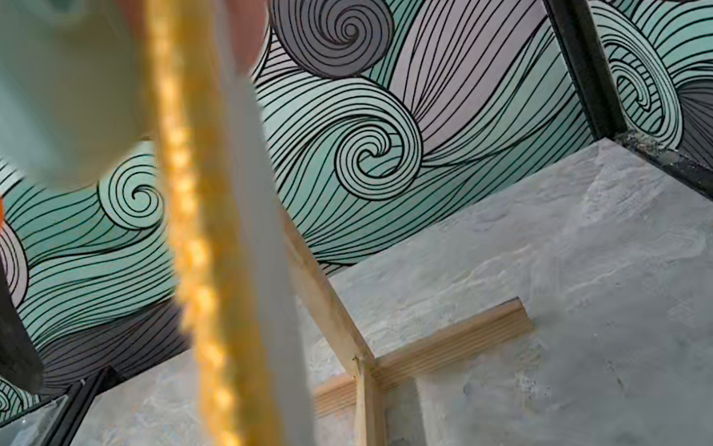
What's the 3D distance the spot at (320, 51) to the spot at (303, 171) (m)?
It's about 0.142 m.
Compare the depth of the spot at (636, 422) and the spot at (303, 171). Which is farther?
the spot at (303, 171)
Can you tell me whether the spot at (567, 310) or the spot at (539, 239) is closer to the camera?
Going with the spot at (567, 310).
What's the camera depth reading for the spot at (680, 216) (m)?
I'd estimate 0.446 m.
Give the 3D distance separating the spot at (645, 196) and the spot at (539, 239). Measure in m.
It comes to 0.089 m.
